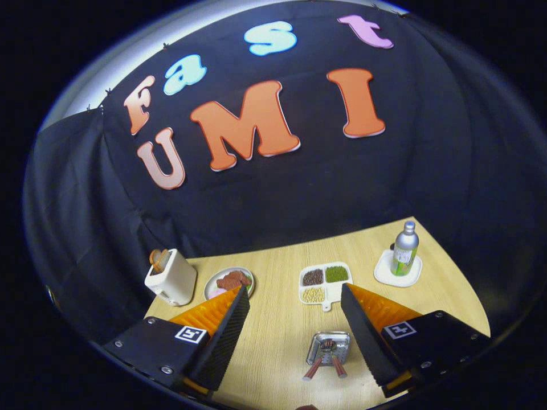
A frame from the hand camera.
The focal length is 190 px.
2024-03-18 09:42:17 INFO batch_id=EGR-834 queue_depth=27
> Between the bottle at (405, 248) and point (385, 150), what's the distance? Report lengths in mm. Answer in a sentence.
The actual distance between the bottle at (405, 248) and point (385, 150) is close to 417 millimeters.
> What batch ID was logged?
The logged batch ID is EGR-834.
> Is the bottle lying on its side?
No, the bottle is standing upright.
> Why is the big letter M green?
The big letter M is actually orange, not green.
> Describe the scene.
A light wooden table holds a white toaster, a plate of food, a divided tray, a small metal item with reddish handles and a bottle on a white base. Behind it hangs a dark cloth with colourful letters reading "Fast UMI". Two black and orange gripper fingers reach in from the bottom.
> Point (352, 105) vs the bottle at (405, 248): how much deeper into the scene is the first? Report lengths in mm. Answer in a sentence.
The camera's distance to point (352, 105) is greater than its distance to the bottle at (405, 248) by 162 millimeters.
